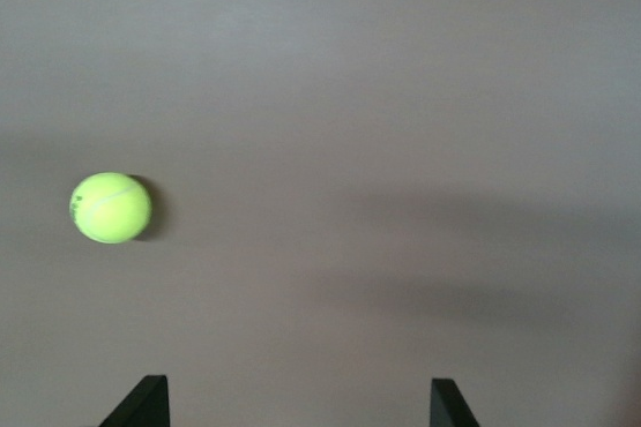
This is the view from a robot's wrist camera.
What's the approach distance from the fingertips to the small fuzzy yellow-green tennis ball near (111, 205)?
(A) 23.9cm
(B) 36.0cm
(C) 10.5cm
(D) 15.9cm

(A)

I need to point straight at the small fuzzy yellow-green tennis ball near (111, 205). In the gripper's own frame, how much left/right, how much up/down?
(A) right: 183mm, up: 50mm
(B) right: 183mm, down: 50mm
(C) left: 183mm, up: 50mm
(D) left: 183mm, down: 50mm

(C)

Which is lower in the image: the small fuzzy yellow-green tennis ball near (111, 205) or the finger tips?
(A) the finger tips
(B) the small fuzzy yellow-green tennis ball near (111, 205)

(A)

